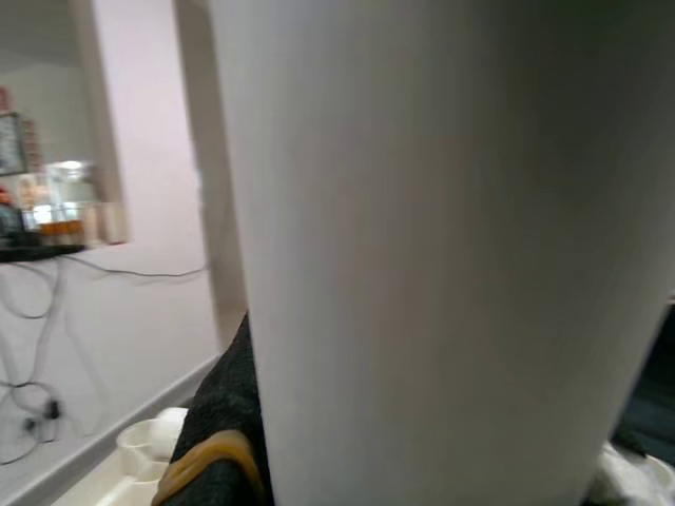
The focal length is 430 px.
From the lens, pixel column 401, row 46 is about 44 mm away.
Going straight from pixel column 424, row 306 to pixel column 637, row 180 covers 28 mm.
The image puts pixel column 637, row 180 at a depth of 48 mm.
